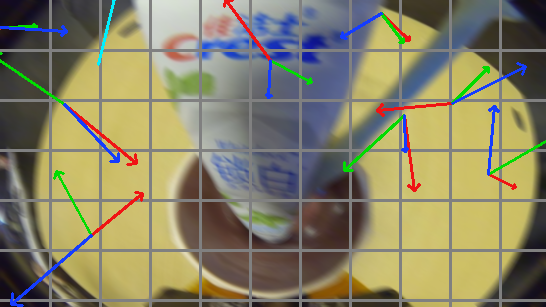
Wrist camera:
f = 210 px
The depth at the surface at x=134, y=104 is 20 centimeters.
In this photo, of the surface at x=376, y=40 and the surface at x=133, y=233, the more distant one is the surface at x=376, y=40.
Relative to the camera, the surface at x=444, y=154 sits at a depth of 17 centimeters.
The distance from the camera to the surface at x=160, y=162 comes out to 18 centimeters.
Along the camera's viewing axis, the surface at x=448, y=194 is 16 centimeters out.
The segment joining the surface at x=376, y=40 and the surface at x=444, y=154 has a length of 18 centimeters.
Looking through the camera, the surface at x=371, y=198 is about 16 centimeters away.
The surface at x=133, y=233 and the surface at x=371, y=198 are 24 centimeters apart.
